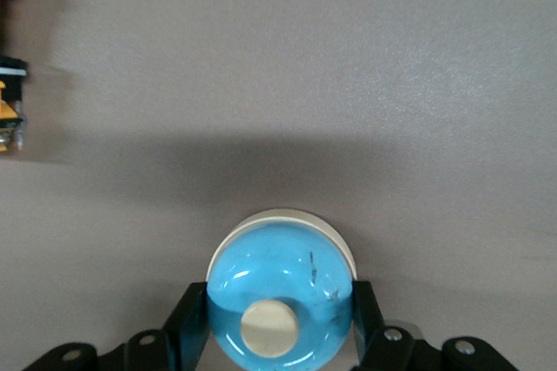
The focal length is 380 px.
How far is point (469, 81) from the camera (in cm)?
15.5
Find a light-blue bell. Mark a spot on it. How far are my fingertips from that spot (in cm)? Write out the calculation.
Where the fingertips would meet: pixel (279, 299), depth ~ 16.4 cm
Light-blue bell: pixel (281, 274), depth ~ 13.1 cm
Forward = object depth - fingertip depth = 13.1 - 16.4 = -3.3 cm
Right of the fingertips ~ 0.3 cm
Down from the fingertips ~ -2.0 cm
Straight-line distance = sqrt(forward**2 + right**2 + down**2) = sqrt((-3.3)**2 + 0.3**2 + (-2.0)**2) = 3.9 cm
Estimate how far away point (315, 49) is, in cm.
15.9
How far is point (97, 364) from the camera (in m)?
0.107
